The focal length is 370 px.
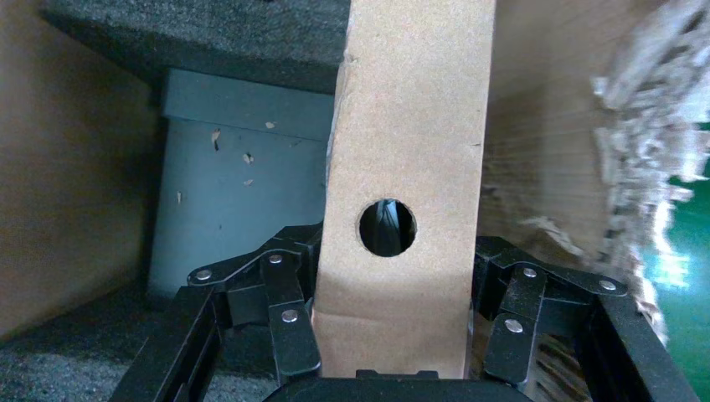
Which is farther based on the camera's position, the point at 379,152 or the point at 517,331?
the point at 379,152

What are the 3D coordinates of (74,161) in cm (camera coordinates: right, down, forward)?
(-21.3, -3.3, 27.2)

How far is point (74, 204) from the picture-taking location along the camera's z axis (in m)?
0.279

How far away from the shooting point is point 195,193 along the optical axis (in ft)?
1.083

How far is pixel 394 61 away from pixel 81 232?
29.5cm

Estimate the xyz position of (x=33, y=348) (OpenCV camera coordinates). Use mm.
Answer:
(-218, 97, 244)

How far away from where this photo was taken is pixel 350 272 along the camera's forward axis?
0.398 ft

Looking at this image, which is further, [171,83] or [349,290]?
[171,83]

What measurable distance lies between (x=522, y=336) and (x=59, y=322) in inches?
13.23

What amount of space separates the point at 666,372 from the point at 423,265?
0.064 metres

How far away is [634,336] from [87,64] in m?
0.352

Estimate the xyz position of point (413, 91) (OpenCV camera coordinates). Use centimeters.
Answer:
(1.8, -3.7, 12.1)

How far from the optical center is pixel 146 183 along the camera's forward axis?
1.120ft

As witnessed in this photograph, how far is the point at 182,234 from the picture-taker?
33.4 cm

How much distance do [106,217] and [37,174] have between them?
7.2 cm

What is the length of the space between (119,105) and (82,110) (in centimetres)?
3.6

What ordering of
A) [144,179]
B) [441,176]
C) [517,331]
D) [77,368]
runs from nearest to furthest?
1. [517,331]
2. [441,176]
3. [77,368]
4. [144,179]

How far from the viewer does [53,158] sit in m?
0.255

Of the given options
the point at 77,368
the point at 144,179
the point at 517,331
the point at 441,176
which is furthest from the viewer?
the point at 144,179

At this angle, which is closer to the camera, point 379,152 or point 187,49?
point 379,152

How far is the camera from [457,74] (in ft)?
0.393

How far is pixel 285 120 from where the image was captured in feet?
1.039

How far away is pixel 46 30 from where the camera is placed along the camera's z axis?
0.771 feet
